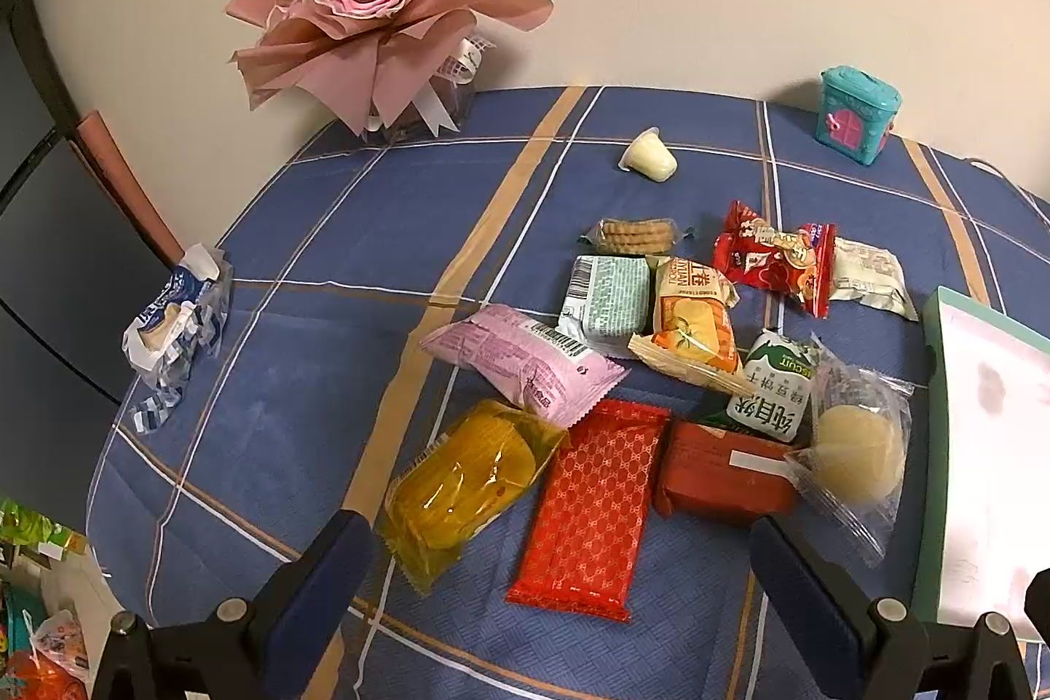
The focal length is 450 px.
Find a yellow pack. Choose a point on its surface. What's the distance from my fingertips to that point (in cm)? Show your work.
Where the fingertips would meet: pixel (556, 502), depth ≈ 13.1 cm
Yellow pack: pixel (462, 487), depth ≈ 19.8 cm
Ahead = object depth - fingertip depth = 19.8 - 13.1 = 6.7 cm
Right of the fingertips ≈ -4.3 cm
Down from the fingertips ≈ 1.2 cm
Distance = √(ahead² + right² + down²) = √(6.7² + (-4.3)² + 1.2²) = 8.1 cm
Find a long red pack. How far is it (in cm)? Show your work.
Position in the image: (593, 505)
Opposite edges: (542, 496), (646, 517)
Size in the image = √((646 - 542)² + (517 - 496)²) = 106 px
Actual size ≈ 5.4 cm
Depth = focal length × actual size / size in the image = 450 × 5.4 / 106 = 22.9 cm
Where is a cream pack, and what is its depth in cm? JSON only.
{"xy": [874, 276], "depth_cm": 25.2}
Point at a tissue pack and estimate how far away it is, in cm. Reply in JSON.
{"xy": [178, 327], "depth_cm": 29.5}
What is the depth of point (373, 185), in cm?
42.0
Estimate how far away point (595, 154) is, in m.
0.381
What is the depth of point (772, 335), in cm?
23.2
